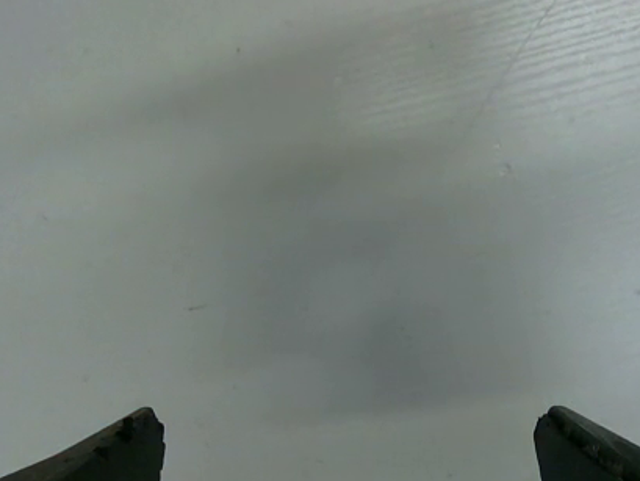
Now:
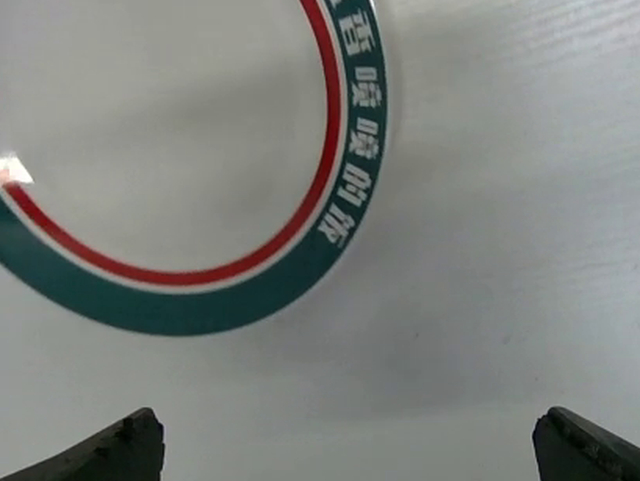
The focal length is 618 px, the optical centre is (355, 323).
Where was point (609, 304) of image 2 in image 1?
hidden
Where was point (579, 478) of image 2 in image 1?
on the gripper
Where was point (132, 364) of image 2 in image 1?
out of view
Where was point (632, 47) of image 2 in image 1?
out of view
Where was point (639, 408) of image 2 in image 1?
out of view
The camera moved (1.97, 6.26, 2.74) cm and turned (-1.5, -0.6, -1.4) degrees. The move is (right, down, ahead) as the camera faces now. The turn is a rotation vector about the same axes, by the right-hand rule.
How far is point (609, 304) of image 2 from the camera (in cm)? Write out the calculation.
Same point in image 1: hidden, so can't triangulate
Estimated depth ≈ 25.5 cm
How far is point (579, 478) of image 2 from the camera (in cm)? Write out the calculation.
Same point in image 1: it moves with the camera, so can't triangulate
Estimated depth ≈ 11.9 cm
